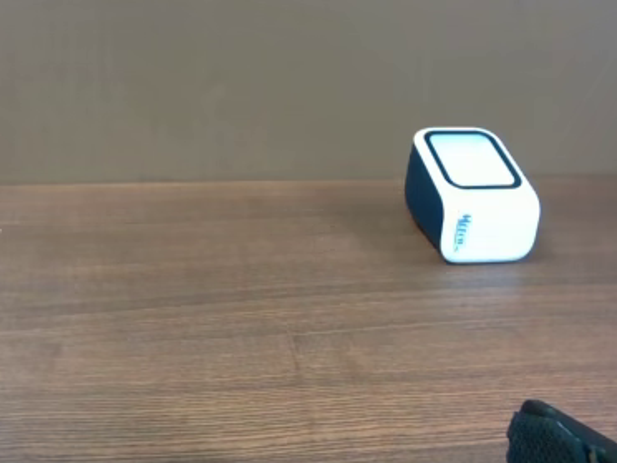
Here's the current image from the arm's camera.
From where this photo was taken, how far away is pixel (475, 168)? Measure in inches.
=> 20.1
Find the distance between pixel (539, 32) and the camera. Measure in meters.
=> 0.621
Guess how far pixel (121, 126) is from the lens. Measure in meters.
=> 0.568
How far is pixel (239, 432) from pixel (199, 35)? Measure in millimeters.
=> 400
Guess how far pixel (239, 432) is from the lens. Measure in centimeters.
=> 30.7
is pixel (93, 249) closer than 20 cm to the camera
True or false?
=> false
